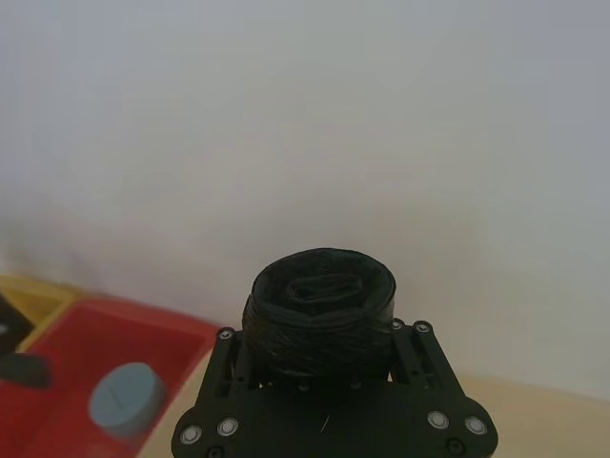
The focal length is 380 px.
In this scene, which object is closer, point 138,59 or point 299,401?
point 299,401

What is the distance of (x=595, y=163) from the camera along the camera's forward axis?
5.61 inches

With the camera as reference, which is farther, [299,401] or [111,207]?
[111,207]

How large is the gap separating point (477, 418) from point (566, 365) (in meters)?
0.162

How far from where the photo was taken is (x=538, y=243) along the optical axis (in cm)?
17.2

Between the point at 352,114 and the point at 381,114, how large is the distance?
0.044 feet

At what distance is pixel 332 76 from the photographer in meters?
0.162

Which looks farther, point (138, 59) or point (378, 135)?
point (138, 59)

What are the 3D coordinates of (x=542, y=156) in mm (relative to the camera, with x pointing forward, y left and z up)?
(148, -94, 29)

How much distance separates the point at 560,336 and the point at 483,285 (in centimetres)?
5.2

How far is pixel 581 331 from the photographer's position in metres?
0.195

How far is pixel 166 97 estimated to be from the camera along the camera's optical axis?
207mm

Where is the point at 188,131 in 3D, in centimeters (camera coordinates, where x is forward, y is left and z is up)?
(21.6, 6.9, 5.6)

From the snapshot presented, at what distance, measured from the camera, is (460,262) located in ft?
0.646

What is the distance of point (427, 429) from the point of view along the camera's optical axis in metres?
0.095

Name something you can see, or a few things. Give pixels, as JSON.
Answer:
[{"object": "bag", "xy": [321, 303]}]

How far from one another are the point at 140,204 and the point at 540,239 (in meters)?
0.255

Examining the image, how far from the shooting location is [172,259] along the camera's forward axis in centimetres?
30.6
